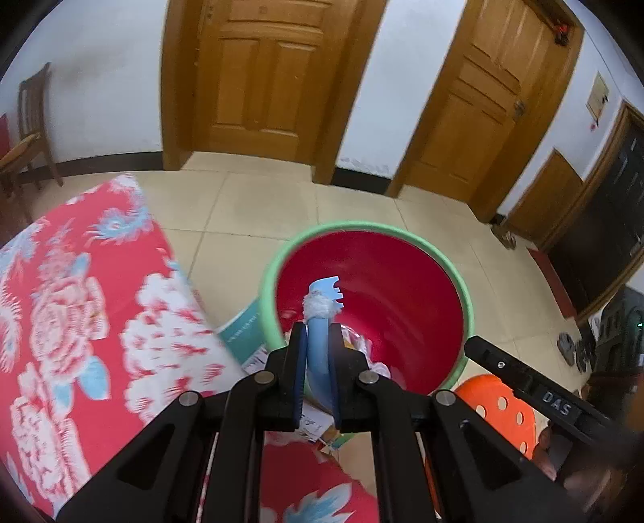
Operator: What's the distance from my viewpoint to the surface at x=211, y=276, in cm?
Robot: approximately 83.0 centimetres
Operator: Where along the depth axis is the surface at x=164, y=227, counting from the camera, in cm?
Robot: approximately 91.1 centimetres
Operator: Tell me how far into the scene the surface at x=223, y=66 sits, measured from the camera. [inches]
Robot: approximately 36.5 inches
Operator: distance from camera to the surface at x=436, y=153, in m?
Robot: approximately 1.402 metres
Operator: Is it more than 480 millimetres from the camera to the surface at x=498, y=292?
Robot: yes
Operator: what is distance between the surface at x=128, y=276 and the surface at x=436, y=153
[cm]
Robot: approximately 173.4 centimetres
